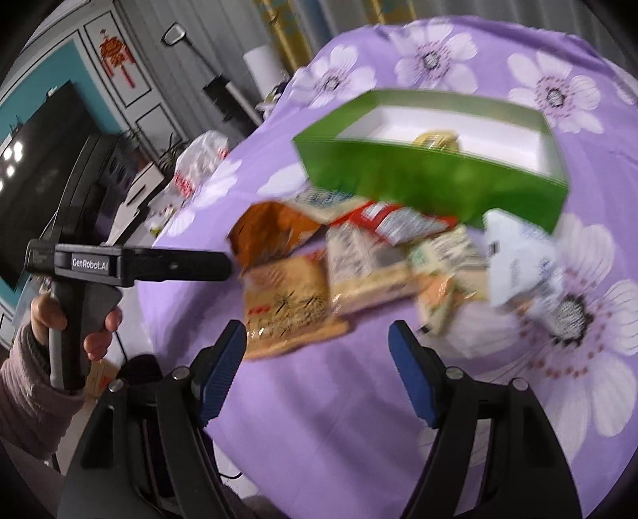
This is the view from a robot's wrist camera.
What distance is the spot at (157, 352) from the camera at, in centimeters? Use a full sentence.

The z-distance from the camera to the spot at (157, 352) is 21.2 centimeters.

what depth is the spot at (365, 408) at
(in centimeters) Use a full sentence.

The z-distance from the camera to the spot at (365, 408) is 13.1 centimeters.

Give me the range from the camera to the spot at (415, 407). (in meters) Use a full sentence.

From where the picture was taken, the spot at (415, 407) is about 0.072 meters away.

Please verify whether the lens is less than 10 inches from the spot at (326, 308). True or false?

True.

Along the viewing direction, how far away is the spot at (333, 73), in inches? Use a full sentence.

The spot at (333, 73) sits 21.3 inches from the camera.

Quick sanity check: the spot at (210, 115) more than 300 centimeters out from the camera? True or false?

False.

